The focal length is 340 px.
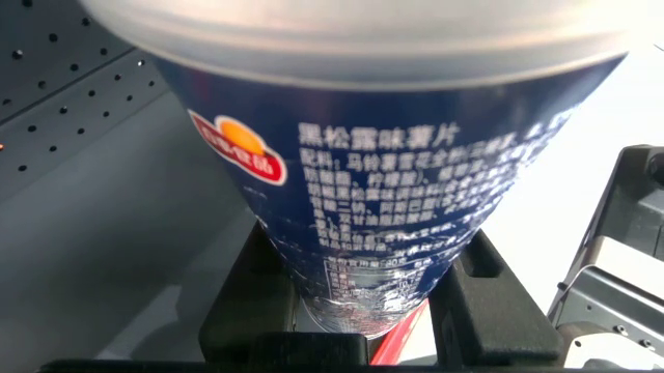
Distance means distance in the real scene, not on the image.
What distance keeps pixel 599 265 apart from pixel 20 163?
0.570 metres

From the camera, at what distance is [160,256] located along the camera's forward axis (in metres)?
0.244

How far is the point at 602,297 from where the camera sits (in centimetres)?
38.7

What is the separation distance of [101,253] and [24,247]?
5.2 cm

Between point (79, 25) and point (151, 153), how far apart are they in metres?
0.103

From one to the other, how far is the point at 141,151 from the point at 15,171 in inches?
3.39

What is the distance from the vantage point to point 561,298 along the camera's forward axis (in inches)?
15.70

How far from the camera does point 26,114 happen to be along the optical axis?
240mm

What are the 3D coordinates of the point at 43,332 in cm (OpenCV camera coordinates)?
(-18.0, 8.8, 21.0)

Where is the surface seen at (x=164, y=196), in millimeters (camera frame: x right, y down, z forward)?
(-133, 4, 270)

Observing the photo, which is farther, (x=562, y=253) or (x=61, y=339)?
(x=562, y=253)

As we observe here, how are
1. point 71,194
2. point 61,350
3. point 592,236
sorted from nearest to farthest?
point 61,350, point 71,194, point 592,236

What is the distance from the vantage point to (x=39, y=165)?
0.265 m

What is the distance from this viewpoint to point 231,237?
258mm

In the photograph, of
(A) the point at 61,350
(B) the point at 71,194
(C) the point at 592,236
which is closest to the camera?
(A) the point at 61,350

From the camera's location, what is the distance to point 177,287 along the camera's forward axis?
0.234m

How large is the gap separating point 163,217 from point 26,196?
4.20 inches

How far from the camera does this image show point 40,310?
21.6 cm

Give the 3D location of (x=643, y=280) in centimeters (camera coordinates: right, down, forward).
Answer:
(34.9, 9.9, 37.5)

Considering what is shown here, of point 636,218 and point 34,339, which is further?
point 636,218

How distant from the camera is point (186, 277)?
23.9 cm

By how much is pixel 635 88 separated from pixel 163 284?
685mm

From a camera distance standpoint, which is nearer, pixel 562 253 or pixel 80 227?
pixel 80 227
